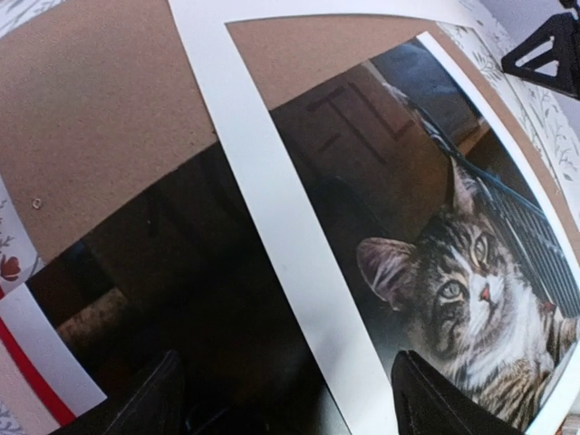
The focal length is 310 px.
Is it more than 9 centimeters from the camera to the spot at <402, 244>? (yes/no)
Yes
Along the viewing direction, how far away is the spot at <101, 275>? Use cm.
9.7 centimeters
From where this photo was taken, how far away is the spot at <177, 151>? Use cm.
11.8 centimeters
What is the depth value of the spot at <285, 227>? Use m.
0.122 meters
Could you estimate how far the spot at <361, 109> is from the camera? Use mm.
151 millimeters
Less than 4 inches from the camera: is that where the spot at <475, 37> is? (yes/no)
No
